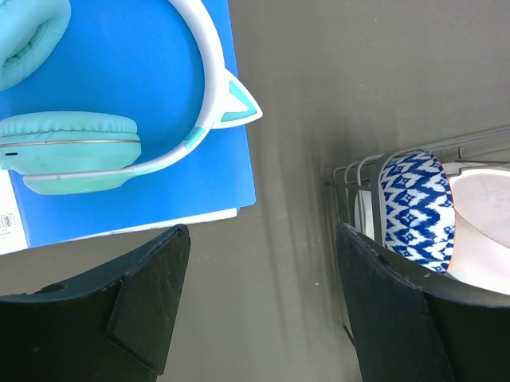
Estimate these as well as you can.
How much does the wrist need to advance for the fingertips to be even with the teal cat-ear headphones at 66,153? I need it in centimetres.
about 6.1 cm
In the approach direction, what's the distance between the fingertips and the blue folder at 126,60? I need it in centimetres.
about 17.4 cm
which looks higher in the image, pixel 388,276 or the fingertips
the fingertips
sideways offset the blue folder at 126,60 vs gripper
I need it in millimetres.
left 116 mm
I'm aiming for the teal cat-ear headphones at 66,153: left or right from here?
left
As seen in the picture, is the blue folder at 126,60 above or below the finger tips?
above
